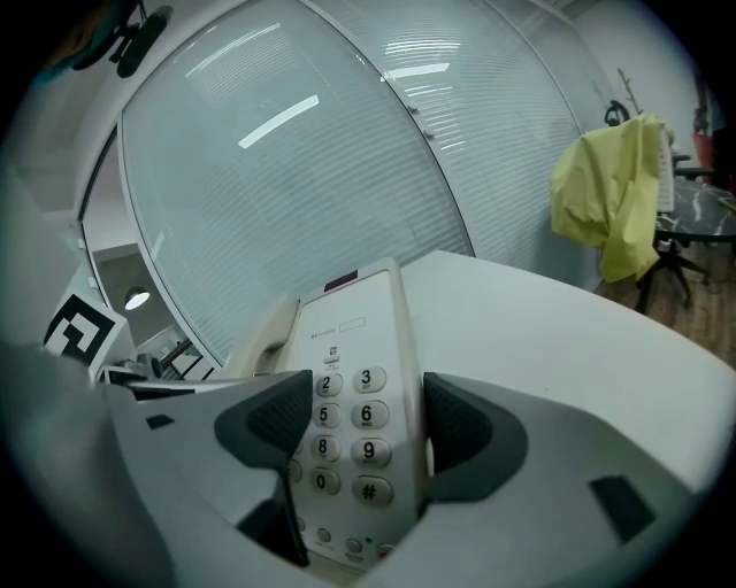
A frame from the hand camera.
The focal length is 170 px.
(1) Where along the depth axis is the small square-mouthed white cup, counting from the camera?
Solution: No small square-mouthed white cup in this image
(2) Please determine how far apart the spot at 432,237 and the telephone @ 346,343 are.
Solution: 19.3 in
